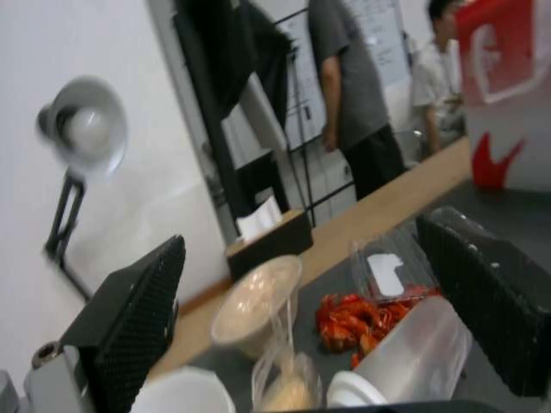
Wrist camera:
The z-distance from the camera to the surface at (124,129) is 0.52 m.
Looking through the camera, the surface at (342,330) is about 0.40 m away.
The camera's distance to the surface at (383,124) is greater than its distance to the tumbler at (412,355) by 1.22 m.
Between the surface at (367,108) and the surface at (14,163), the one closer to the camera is the surface at (14,163).
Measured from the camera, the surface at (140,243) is 0.76 m away.
